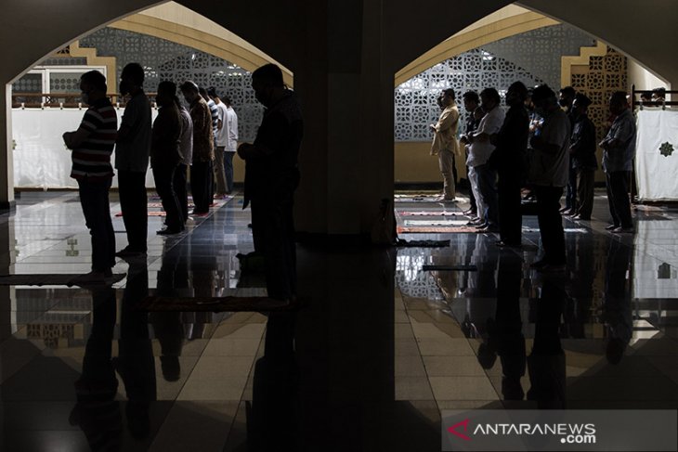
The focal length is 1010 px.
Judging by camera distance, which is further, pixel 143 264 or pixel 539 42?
pixel 539 42

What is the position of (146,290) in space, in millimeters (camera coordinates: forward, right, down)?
(7129, -1356, 451)

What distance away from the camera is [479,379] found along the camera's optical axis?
15.8 ft

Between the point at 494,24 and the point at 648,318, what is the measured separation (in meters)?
12.4

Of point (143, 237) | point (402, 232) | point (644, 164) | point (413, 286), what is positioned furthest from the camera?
point (644, 164)

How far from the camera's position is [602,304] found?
6609 millimetres

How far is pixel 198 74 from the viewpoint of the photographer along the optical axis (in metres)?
18.2

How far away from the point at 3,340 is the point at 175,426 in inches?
76.7

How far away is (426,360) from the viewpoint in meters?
5.17

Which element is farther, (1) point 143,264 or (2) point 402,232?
(2) point 402,232

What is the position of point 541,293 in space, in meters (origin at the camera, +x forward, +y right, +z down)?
(7.02, 1.41, 0.47)

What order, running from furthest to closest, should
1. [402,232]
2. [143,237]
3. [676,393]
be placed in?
[402,232] > [143,237] > [676,393]

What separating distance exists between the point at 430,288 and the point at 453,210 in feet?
20.3

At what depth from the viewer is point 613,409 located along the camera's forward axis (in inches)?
170

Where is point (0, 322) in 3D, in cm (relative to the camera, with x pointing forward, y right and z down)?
(607, -203, 58)

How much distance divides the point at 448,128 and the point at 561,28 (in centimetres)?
463

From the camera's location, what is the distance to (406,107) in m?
18.6

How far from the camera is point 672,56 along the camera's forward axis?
1397 centimetres

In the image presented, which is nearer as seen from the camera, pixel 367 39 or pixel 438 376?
pixel 438 376

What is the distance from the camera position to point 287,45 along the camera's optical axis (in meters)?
9.90

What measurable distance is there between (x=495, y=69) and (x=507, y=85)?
0.42 meters

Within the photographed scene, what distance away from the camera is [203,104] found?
12188 millimetres

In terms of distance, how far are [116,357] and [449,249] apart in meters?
4.77
